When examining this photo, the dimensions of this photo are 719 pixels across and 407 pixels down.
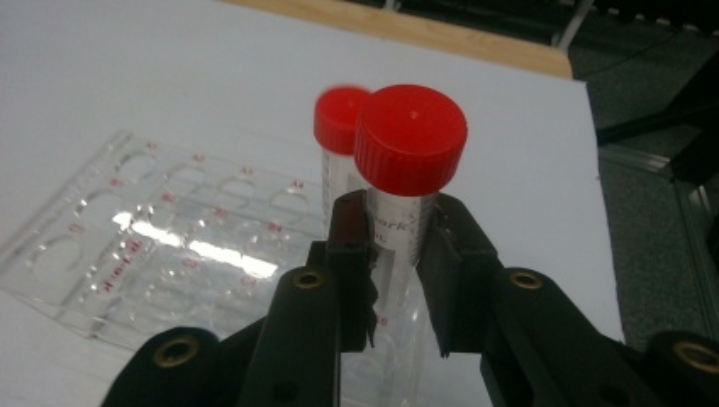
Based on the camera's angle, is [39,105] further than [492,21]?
No

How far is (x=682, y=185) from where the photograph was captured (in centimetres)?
116.8

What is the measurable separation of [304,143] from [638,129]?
1.236 metres

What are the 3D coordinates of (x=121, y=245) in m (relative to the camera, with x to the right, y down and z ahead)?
(-0.091, 0.016, 0.140)

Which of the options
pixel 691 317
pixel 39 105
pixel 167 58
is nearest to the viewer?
pixel 39 105

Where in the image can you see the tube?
(399, 246)

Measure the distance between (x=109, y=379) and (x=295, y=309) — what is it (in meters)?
0.169

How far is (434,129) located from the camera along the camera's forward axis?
0.181 feet

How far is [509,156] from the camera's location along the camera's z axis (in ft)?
0.919

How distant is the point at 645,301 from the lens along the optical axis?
36.22 inches

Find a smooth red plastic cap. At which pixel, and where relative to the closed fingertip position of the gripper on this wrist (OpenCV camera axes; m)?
[411,136], offset (-0.001, -0.016, -0.058)

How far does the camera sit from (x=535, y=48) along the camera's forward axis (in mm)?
416

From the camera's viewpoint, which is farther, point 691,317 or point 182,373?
point 691,317

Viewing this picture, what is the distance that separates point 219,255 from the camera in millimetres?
140

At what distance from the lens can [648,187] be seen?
1168 mm

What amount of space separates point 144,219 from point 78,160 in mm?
153

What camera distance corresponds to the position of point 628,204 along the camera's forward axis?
112.0 centimetres

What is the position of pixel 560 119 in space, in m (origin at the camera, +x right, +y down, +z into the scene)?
(0.171, -0.071, 0.311)

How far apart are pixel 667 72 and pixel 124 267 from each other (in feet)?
6.639
